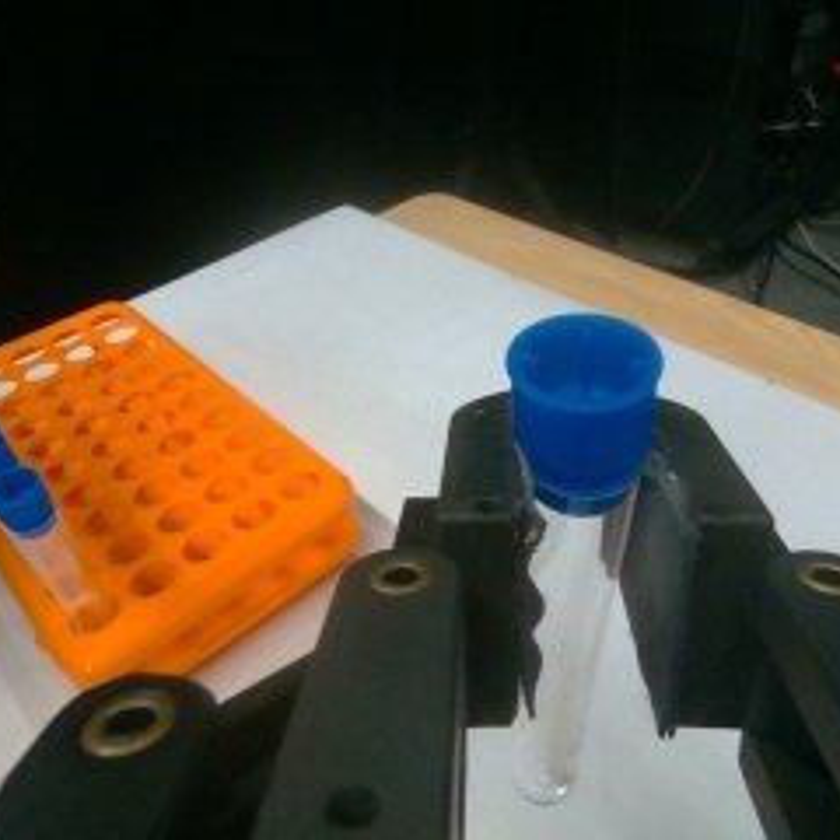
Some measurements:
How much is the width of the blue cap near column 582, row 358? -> 13 mm
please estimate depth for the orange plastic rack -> 315 mm
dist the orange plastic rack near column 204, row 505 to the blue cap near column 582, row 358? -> 275 mm
